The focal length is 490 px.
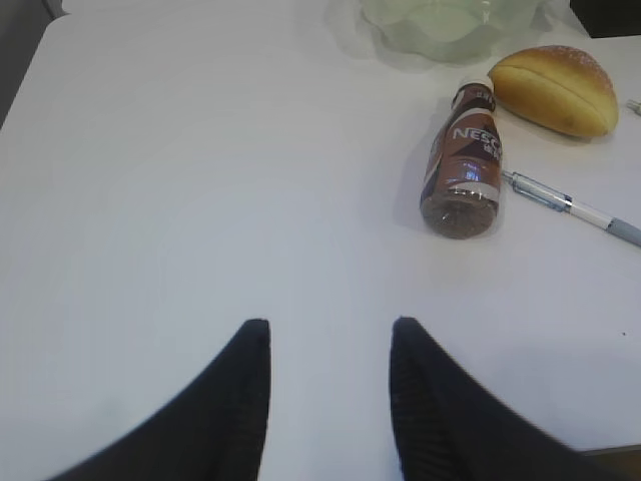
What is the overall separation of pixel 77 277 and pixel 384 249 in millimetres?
247

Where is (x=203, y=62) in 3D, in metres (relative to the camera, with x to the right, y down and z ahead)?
(-0.133, -0.183, 0.561)

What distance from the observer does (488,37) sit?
0.54 m

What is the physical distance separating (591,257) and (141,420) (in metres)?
0.35

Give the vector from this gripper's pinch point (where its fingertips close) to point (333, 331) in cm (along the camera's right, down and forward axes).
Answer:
(0.6, 4.6, 23.7)

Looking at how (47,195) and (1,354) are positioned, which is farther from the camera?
(47,195)

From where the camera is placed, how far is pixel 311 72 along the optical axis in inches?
21.23

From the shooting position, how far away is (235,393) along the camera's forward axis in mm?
84

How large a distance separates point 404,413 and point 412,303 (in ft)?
0.88

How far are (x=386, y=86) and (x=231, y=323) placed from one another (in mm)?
297

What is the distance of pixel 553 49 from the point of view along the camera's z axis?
0.44 meters

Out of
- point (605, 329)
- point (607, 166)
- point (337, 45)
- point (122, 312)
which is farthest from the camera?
point (337, 45)

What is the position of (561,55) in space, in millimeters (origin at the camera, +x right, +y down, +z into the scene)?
(210, -147, 435)

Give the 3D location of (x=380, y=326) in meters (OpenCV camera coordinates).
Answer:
(0.043, 0.074, 0.357)

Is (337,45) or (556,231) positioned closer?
(556,231)

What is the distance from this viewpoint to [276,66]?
1.801ft

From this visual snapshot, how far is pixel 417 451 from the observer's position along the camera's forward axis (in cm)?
9.4

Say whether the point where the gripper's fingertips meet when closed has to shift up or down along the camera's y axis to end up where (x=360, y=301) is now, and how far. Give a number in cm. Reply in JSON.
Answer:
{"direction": "down", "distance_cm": 2.6}

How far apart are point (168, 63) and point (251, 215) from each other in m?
0.25

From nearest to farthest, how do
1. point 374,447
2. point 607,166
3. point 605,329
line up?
point 374,447
point 605,329
point 607,166

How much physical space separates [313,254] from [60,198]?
9.43 inches

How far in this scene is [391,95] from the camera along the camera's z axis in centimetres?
50.8

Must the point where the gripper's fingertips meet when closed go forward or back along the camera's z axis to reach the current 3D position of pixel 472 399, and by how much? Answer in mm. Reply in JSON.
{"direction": "back", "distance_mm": 38}

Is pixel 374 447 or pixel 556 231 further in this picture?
pixel 556 231

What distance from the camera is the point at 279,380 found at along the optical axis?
0.34 m

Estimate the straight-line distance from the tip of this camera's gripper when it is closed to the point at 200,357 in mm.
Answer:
254

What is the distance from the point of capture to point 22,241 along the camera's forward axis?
42.2cm
